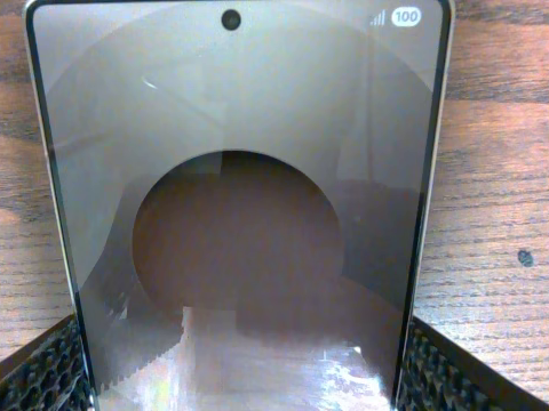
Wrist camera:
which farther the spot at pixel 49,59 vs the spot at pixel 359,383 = spot at pixel 359,383
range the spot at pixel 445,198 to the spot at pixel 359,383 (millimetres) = 49
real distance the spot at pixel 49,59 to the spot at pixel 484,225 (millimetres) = 98
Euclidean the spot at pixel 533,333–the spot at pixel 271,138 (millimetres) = 86
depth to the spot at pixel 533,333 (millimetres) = 99
